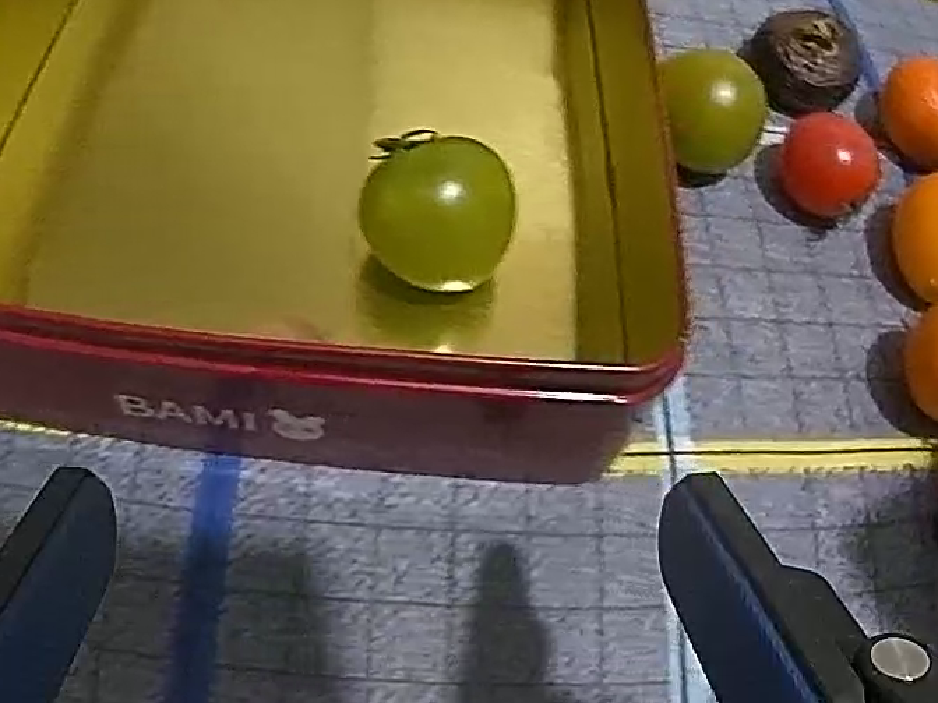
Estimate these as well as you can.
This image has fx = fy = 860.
(1) What's the depth to the green tomato? No need to be exact. Write numbers in words.
Solution: Nineteen centimetres.
(2) What gripper opening do I need for the green tomato? No need to be exact. Write numbers in words.
Solution: Four centimetres.
(3) How far off is the red toffee tin from whoever took this picture? No need to be exact. Write numbers in words.
Solution: Sixteen centimetres.
